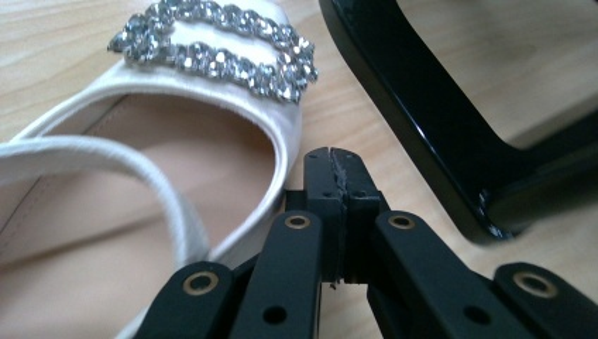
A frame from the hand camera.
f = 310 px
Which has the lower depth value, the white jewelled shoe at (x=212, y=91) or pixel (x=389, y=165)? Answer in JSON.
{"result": "white jewelled shoe at (x=212, y=91)"}

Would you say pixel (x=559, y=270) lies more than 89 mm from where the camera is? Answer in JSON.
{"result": true}

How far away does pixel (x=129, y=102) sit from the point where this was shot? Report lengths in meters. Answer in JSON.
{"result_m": 0.104}

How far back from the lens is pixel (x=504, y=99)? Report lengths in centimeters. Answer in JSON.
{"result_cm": 16.9}

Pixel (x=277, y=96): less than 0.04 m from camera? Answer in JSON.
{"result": false}

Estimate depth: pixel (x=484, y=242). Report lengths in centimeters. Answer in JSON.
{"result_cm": 12.6}

